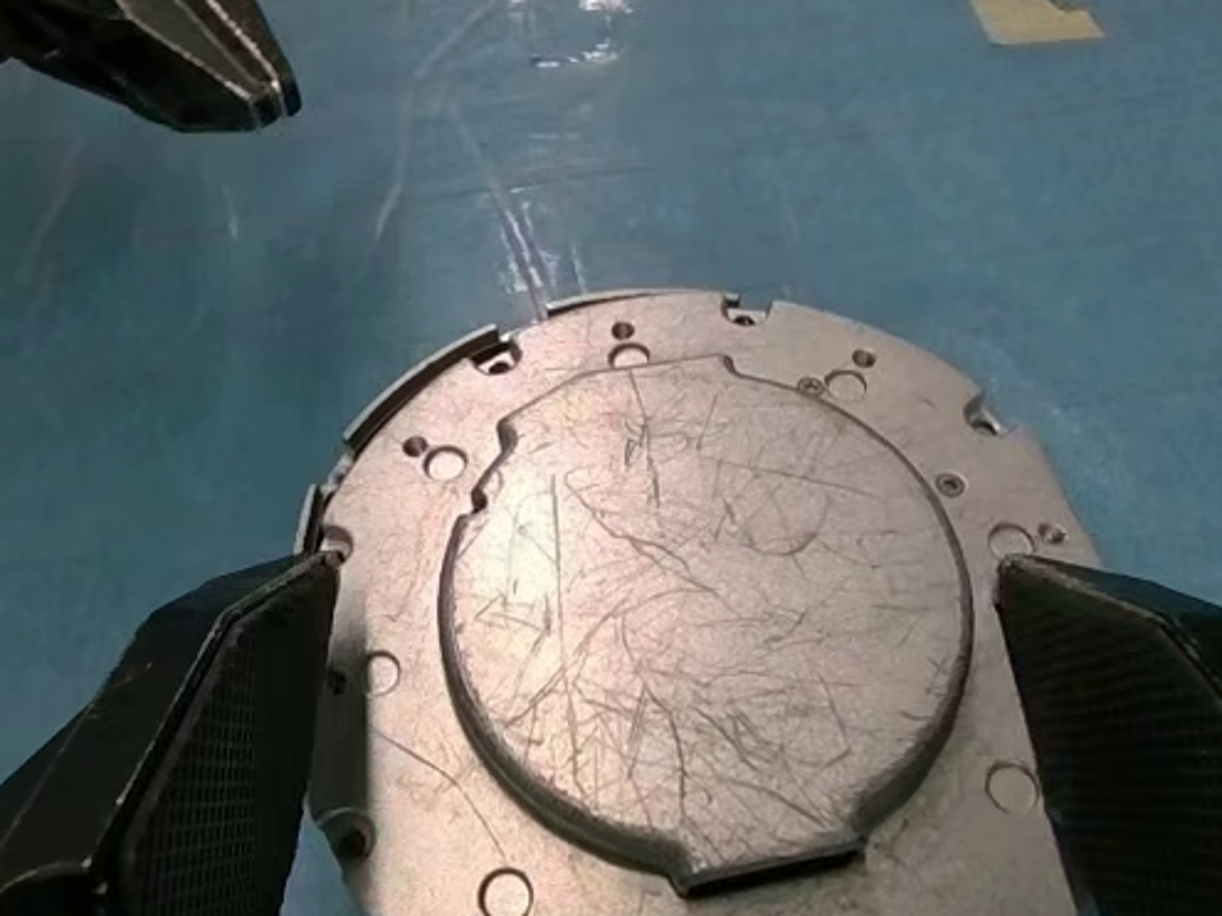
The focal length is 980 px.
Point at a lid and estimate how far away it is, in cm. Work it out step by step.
Pixel: (707, 670)
Endpoints: (468, 513), (941, 736)
Size in pixels = sqrt((941 - 468)**2 + (736 - 513)**2) = 523 px
Actual size ~ 5.3 cm
Distance from the camera = focal length * actual size / size in pixels = 980 * 5.3 / 523 = 9.9 cm
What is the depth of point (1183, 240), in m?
0.186
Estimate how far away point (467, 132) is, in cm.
23.4
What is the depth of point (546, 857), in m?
0.089
